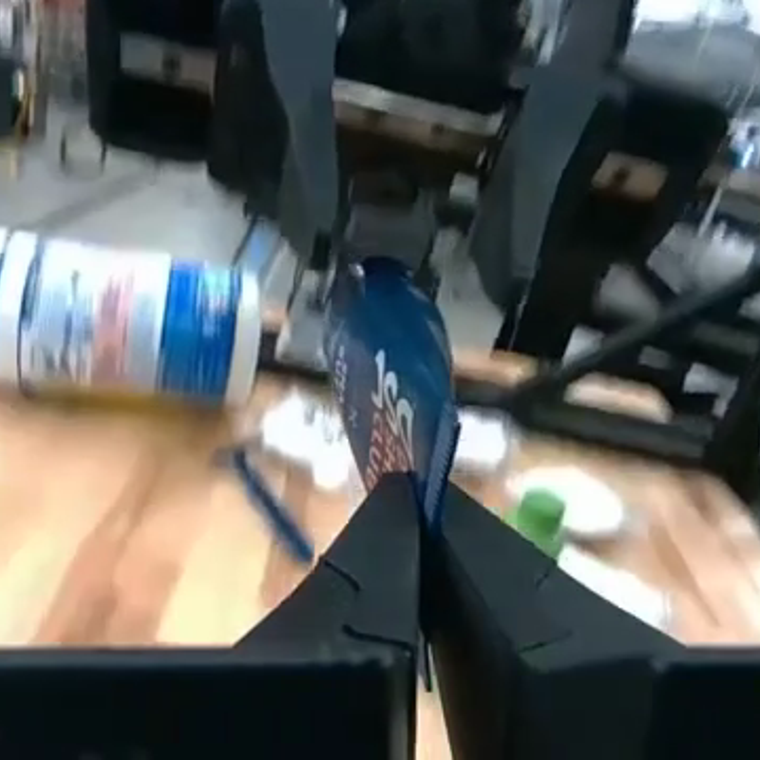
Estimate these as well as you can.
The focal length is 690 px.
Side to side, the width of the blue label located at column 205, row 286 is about 5 cm.
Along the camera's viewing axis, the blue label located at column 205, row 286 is 50 cm out.
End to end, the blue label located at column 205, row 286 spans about 10 cm.
